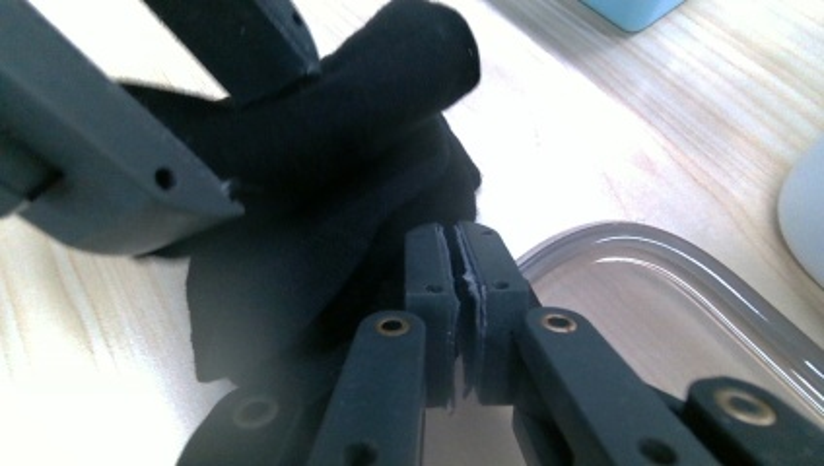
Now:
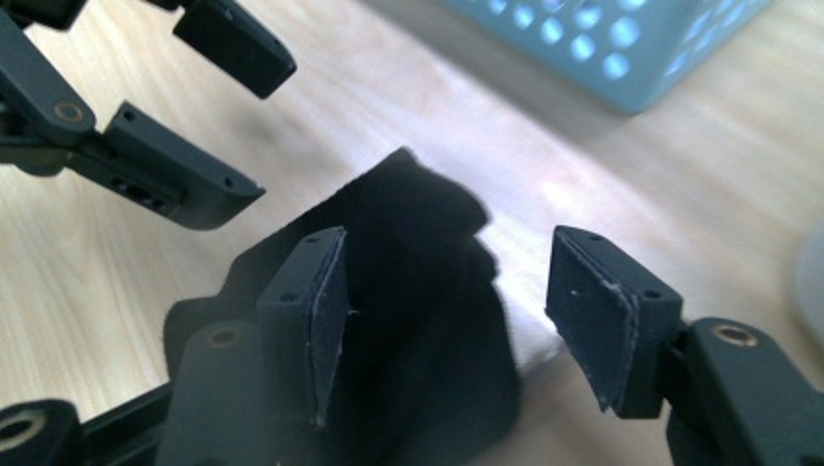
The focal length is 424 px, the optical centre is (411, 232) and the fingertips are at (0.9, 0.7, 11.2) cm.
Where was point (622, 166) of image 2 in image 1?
[615, 84]
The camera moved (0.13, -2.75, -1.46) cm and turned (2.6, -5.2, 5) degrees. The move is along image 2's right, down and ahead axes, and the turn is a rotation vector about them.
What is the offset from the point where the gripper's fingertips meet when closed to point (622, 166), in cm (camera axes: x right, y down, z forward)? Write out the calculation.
In image 1: (615, 84)
Lens distortion: small
Without the rotation = (615, 84) rotated by (-2.6, 5.2, -5) degrees = (647, 79)
Disparity in y = 79 - 166 = -87 px
Pixels from centre = 79 - 232 = -153 px
Depth = (focal length * move down - pixels from centre * move ahead) / disparity = (424 * (-2.75) - (-153) * (-1.46)) / (-87) = (-1166 - 223.38) / (-87) = -1389.38 / (-87) = 16.0 cm
Right of the camera = (x - centre x) * depth / focal length = (622 - 411) * 16.0 / 424 = 8.0 cm
Down from the camera = (y - centre y) * depth / focal length = (166 - 232) * 16.0 / 424 = -2.5 cm
Offset = (right, down, depth) - fingertips = (8.0, -2.5, 16.0) - (0.9, 0.7, 11.2) = (7.1, -3.2, 4.8) cm
Between the fingers? no
